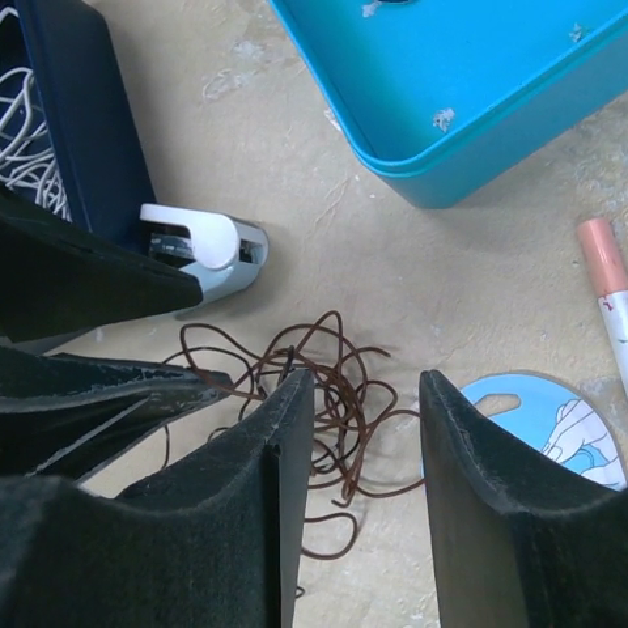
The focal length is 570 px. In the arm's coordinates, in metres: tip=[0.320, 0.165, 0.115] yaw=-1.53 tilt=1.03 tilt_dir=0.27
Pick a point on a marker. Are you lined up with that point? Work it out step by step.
Marker: at (609, 278)
Going straight down, the gripper lands at: (454, 378)
Error right in the picture: about 0.063 m
Error up in the picture: about 0.038 m
Picture right, in the arm's axes = (cos(yaw), sin(yaw)) = (cos(-1.53), sin(-1.53)) = (0.041, -0.999)
Picture up, in the arm's axes = (-sin(yaw), cos(yaw)) = (0.999, 0.041)
Move = error right * picture right + error up * picture up = 0.063 * (0.041, -0.999) + 0.038 * (0.999, 0.041) = (0.041, -0.061) m
Goal = tip + move = (0.320, 0.165) + (0.041, -0.061) = (0.361, 0.104) m
Length of the move = sqrt(0.041^2 + (-0.061)^2) = 0.073 m
Lined up (within 0.02 m)? 0.073 >= 0.02, so no
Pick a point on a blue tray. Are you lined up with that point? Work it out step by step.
Blue tray: at (493, 71)
Going straight down, the gripper lands at: (454, 378)
Error right in the picture: about 0.020 m
Error up in the picture: about 0.131 m
Picture right, in the arm's axes = (cos(yaw), sin(yaw)) = (cos(-1.53), sin(-1.53)) = (0.041, -0.999)
Picture up, in the arm's axes = (-sin(yaw), cos(yaw)) = (0.999, 0.041)
Move = error right * picture right + error up * picture up = 0.020 * (0.041, -0.999) + 0.131 * (0.999, 0.041) = (0.132, -0.015) m
Goal = tip + move = (0.320, 0.165) + (0.132, -0.015) = (0.452, 0.150) m
Length of the move = sqrt(0.132^2 + (-0.015)^2) = 0.133 m
Lined up (within 0.02 m)? 0.133 >= 0.02, so no
